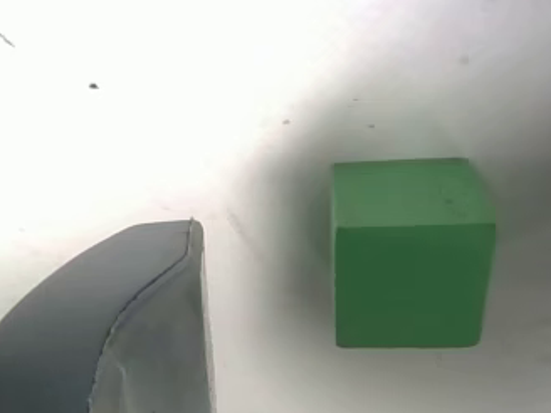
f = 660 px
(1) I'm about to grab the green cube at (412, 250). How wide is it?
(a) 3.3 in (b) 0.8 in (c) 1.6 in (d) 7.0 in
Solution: c
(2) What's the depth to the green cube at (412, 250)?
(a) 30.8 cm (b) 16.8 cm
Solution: b
